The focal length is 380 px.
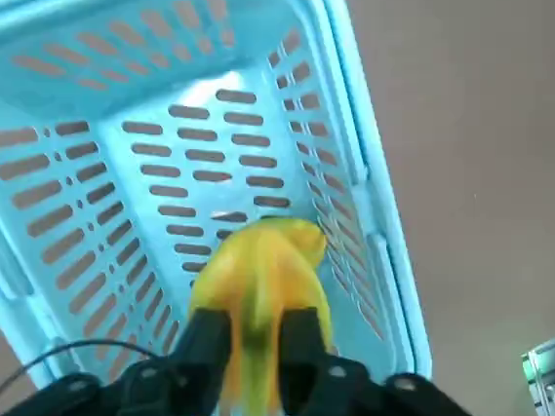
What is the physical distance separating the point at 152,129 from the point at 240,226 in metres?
0.129

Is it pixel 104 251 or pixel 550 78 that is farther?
pixel 550 78

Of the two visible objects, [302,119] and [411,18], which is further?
[411,18]

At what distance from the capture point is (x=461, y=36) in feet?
1.193

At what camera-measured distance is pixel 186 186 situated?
379 millimetres

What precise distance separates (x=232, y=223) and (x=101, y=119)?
159mm

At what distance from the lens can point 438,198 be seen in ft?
1.331

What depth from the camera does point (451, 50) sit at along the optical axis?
14.42 inches

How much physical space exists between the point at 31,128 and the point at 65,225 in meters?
0.072

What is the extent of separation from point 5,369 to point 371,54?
516 millimetres

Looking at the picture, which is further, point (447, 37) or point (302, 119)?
point (447, 37)

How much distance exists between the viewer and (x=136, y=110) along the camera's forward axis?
1.169 feet

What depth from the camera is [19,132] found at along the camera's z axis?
0.250 m

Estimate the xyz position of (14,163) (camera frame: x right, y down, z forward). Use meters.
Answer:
(-0.167, -0.028, 0.238)

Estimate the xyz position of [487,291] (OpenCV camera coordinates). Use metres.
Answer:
(0.248, 0.099, 0.441)

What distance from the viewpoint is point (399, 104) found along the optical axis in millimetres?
377

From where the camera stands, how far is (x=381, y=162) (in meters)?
0.205

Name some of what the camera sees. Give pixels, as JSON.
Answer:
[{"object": "yellow ridged star fruit", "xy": [263, 285]}]
